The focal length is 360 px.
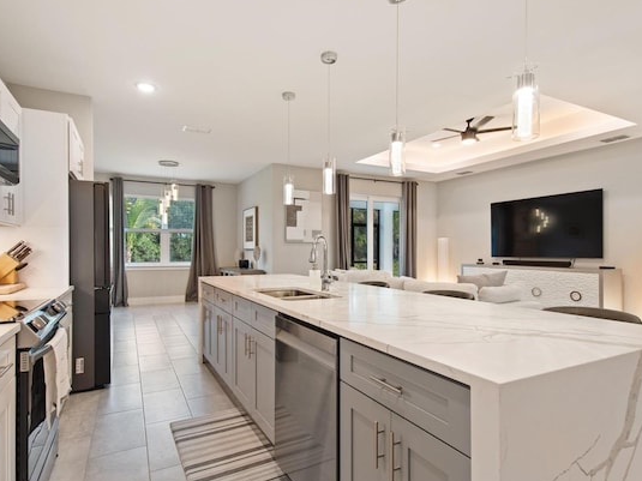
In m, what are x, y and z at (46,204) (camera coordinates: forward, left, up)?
(2.79, 2.19, 0.29)

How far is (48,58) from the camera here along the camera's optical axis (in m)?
2.72

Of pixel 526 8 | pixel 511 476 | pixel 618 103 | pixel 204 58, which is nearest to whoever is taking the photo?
pixel 511 476

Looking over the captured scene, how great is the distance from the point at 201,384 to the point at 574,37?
397cm

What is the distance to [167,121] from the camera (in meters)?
4.19

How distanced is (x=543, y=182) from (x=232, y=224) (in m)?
6.13

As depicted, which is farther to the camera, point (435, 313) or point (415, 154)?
point (415, 154)

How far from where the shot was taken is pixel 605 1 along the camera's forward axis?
7.34 ft

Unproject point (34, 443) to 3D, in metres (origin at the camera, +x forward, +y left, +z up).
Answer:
(1.57, 1.30, -0.92)

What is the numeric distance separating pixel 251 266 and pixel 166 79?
4538 millimetres

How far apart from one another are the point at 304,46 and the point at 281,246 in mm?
4033

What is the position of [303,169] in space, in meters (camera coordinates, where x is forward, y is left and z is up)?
(6.65, 0.34, 1.30)

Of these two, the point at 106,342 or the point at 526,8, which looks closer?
the point at 526,8

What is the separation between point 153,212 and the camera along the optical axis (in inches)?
300

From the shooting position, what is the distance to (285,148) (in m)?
5.39

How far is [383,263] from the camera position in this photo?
306 inches

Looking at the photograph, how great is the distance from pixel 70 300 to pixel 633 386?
3347 mm

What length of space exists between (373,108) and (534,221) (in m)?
3.87

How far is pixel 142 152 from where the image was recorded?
18.2 ft

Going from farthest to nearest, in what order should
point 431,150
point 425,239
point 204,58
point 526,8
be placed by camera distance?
point 425,239, point 431,150, point 204,58, point 526,8

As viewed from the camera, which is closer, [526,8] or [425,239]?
[526,8]

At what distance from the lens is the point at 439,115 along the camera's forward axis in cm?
412

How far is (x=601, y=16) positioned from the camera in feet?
7.78
